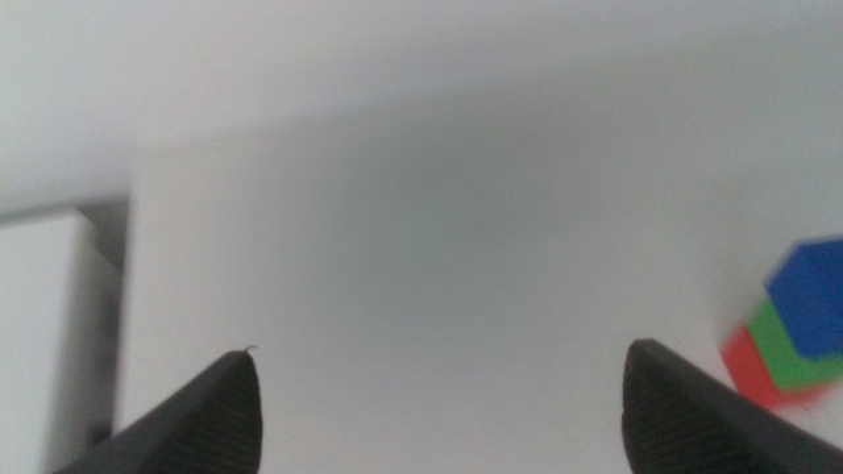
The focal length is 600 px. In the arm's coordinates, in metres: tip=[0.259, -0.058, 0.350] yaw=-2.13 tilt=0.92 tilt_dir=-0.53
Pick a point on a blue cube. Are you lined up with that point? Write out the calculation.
Blue cube: pixel (804, 285)
Where the gripper would land, going straight down: below the picture
Offset right in the picture ≈ 0.208 m
Offset up in the picture ≈ 0.117 m
Picture right, in the arm's axes = (cos(yaw), sin(yaw)) = (cos(-2.13), sin(-2.13)) = (-0.531, -0.848)
Picture up, in the arm's axes = (-sin(yaw), cos(yaw)) = (0.848, -0.531)
Move = offset right * picture right + offset up * picture up = 0.208 * (-0.531, -0.848) + 0.117 * (0.848, -0.531) = (-0.011, -0.239) m
New position = tip + move = (0.259, -0.058) + (-0.011, -0.239) = (0.248, -0.297) m
Length of the move = sqrt((-0.011)^2 + (-0.239)^2) = 0.239 m
Lined up (within 0.02 m)? 0.239 >= 0.02, so no
